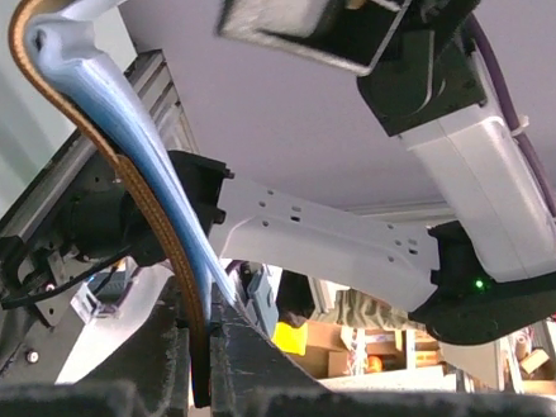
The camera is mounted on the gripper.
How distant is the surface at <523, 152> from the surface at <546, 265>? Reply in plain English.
The actual distance between the surface at <546, 265> and the surface at <523, 152> is close to 0.096 m.
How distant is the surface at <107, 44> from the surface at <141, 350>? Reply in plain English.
The actual distance between the surface at <141, 350> and the surface at <107, 44> is close to 0.576 m.
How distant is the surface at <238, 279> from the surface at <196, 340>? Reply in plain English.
The actual distance between the surface at <196, 340> and the surface at <238, 279> is close to 0.829 m.
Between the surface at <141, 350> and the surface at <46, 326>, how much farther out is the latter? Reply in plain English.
Taking the surface at <141, 350> as the reference, the surface at <46, 326> is farther away by 0.354 m.
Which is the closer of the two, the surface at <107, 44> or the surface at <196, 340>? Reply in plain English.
Between the surface at <107, 44> and the surface at <196, 340>, the one more in the foreground is the surface at <196, 340>.
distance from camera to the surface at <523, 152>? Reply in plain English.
From where the picture was taken, the surface at <523, 152> is about 0.386 m away.
